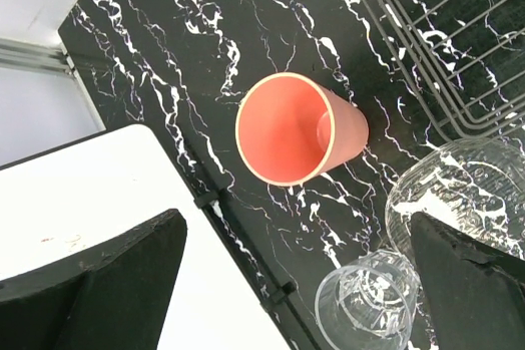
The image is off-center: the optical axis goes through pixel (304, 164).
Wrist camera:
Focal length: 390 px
1. Compute the offset of the salmon-pink cup from the fingertips (where they meet when closed) in the camera frame, x forward, y left, z up, in m.
[0.251, 0.003, 0.053]
